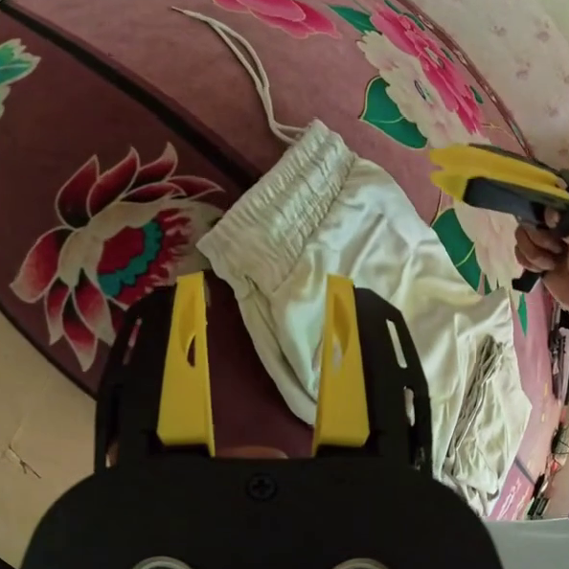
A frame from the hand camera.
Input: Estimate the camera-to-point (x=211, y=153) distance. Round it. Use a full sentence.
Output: Relative to the camera, point (x=211, y=153) sits at a depth of 21 cm.
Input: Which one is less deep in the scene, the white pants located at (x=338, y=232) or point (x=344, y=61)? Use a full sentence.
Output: From the camera's viewpoint, the closer of the white pants located at (x=338, y=232) and point (x=344, y=61) is the white pants located at (x=338, y=232).
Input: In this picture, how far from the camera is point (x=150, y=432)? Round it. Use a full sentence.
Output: Point (x=150, y=432) lies at roughly 6 cm from the camera.
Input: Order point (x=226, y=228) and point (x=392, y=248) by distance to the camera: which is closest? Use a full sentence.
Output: Between point (x=226, y=228) and point (x=392, y=248), the lens is nearest to point (x=226, y=228).
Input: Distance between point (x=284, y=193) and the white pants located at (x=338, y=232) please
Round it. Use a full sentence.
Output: From point (x=284, y=193) to the white pants located at (x=338, y=232) it is 5 cm.
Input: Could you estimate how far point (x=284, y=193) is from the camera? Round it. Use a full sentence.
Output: Point (x=284, y=193) is at a depth of 18 cm.
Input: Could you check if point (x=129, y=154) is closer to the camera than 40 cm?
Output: yes
